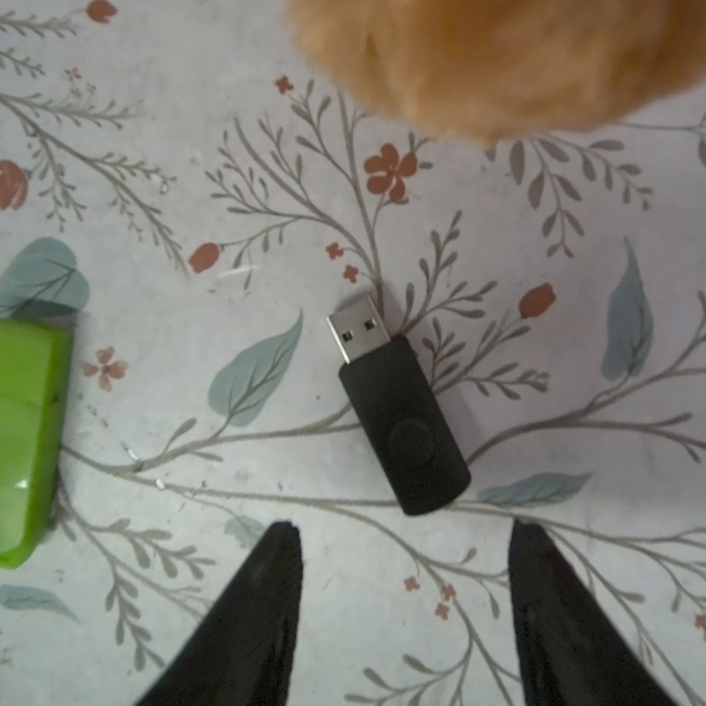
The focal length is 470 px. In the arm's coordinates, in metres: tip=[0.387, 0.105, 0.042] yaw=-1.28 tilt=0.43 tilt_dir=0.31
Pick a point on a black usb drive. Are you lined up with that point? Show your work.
Black usb drive: pixel (404, 423)
Where the gripper would land: (408, 502)
Offset right in the image ~ -0.002 m
Offset up in the image ~ 0.019 m
Image right, in the arm's axes = (cos(yaw), sin(yaw)) = (cos(-1.28), sin(-1.28)) = (0.287, -0.958)
Image up, in the arm's axes = (-sin(yaw), cos(yaw)) = (0.958, 0.287)
Move = offset right * image right + offset up * image up = -0.002 * (0.287, -0.958) + 0.019 * (0.958, 0.287) = (0.018, 0.007) m
Goal = tip + move = (0.387, 0.105) + (0.018, 0.007) = (0.405, 0.112) m
Length of the move = sqrt(0.018**2 + 0.007**2) = 0.019 m
Lined up (within 0.02 m)? 0.019 < 0.02, so yes
